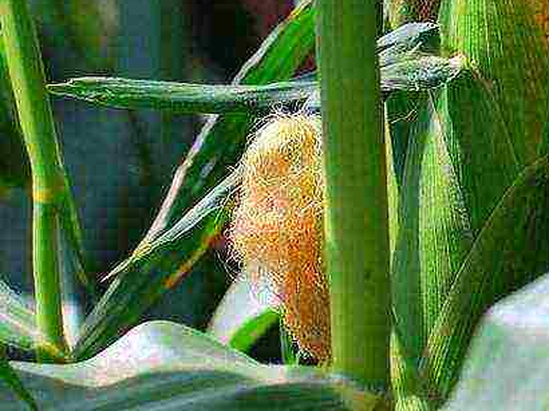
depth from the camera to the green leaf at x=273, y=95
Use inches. 34.5 inches
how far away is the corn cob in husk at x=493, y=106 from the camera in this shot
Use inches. 32.9 inches
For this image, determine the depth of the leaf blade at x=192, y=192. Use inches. 40.3 inches
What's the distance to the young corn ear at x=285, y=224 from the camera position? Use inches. 35.3 inches
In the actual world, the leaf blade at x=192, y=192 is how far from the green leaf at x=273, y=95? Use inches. 6.5 inches
